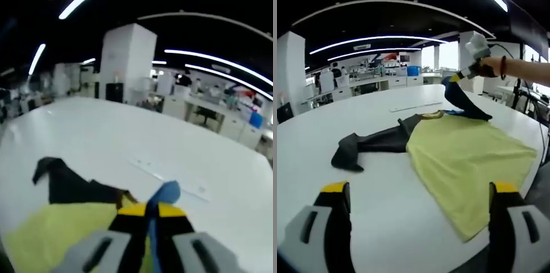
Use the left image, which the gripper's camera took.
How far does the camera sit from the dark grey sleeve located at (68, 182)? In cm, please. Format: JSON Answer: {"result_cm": 29.8}
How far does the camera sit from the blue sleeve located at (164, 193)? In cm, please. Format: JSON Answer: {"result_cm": 11.6}
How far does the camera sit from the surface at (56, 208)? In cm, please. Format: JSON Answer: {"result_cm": 21.4}
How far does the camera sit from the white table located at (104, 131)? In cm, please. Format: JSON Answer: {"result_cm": 61.8}
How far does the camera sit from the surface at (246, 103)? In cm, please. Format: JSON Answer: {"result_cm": 362.0}
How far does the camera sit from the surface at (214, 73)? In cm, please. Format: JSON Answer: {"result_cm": 461.6}
